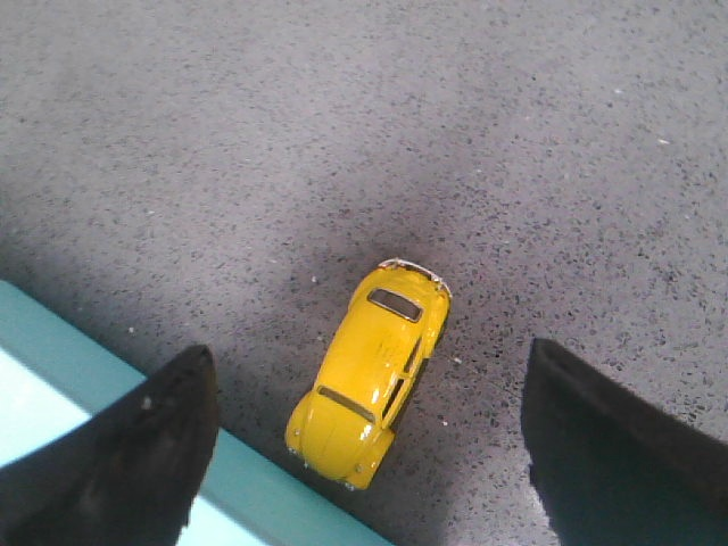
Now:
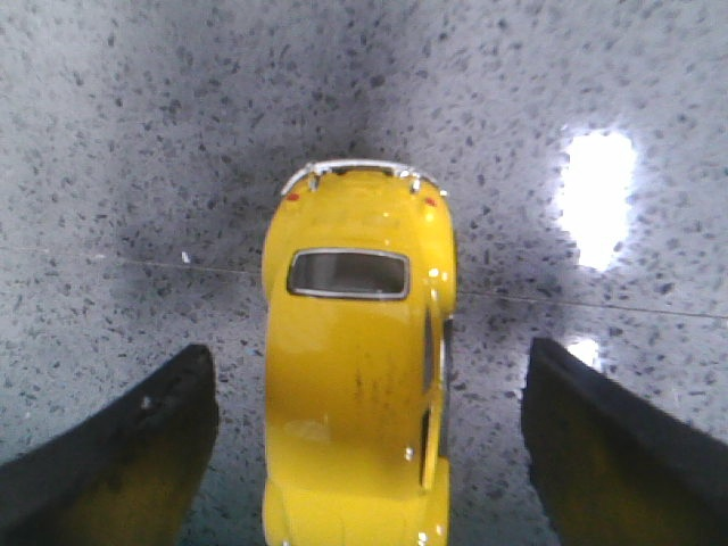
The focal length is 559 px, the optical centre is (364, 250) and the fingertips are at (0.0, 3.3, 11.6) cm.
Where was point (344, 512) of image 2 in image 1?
[339, 418]
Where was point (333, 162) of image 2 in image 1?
[407, 262]
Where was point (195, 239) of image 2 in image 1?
[323, 272]
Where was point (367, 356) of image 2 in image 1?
[389, 336]
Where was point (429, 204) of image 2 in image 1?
[441, 296]
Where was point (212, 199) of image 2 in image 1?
[341, 258]
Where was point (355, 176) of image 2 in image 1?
[414, 272]
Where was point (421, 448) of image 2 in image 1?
[390, 397]
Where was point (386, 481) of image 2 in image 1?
[368, 403]
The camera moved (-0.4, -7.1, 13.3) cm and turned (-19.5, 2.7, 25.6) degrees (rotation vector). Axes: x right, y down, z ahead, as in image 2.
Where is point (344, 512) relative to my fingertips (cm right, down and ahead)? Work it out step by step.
Match in image 1: (339, 418)
Lens distortion: small
Without the rotation = (339, 418) rotated by (19.5, -2.7, -25.6) degrees = (346, 229)
Parallax in y = 229 - 512 = -283 px
Pixels from centre = 229 - 250 = -21 px
Depth = (focal length * move down - pixels from centre * move ahead) / parallax = (559 * (-7.1) - (-21) * 13.3) / (-283) = (-3968.9 - (-279.3)) / (-283) = -3689.6 / (-283) = 13.0 cm
Right of the camera = (x - centre x) * depth / focal length = (344 - 364) * 13.0 / 559 = -0.5 cm
Down from the camera = (y - centre y) * depth / focal length = (512 - 250) * 13.0 / 559 = 6.1 cm
Offset = (right, down, depth) - fingertips = (-0.5, 6.1, 13.0) - (0.0, 3.3, 11.6) = (-0.5, 2.8, 1.4) cm
Is that point where the fingertips would close? no
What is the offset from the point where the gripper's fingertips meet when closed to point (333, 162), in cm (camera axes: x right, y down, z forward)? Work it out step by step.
Match in image 1: (407, 262)
Lens distortion: small
Without the rotation = (407, 262) rotated by (19.5, -2.7, -25.6) degrees = (340, 57)
Parallax in y = 57 - 162 = -105 px
Pixels from centre = 57 - 250 = -193 px
Depth = (focal length * move down - pixels from centre * move ahead) / parallax = (559 * (-7.1) - (-193) * 13.3) / (-105) = (-3968.9 - (-2566.9)) / (-105) = -1402 / (-105) = 13.4 cm
Right of the camera = (x - centre x) * depth / focal length = (333 - 364) * 13.4 / 559 = -0.7 cm
Down from the camera = (y - centre y) * depth / focal length = (162 - 250) * 13.4 / 559 = -2.1 cm
Offset = (right, down, depth) - fingertips = (-0.7, -2.1, 13.4) - (0.0, 3.3, 11.6) = (-0.7, -5.4, 1.8) cm
Is that point where the fingertips would close? no
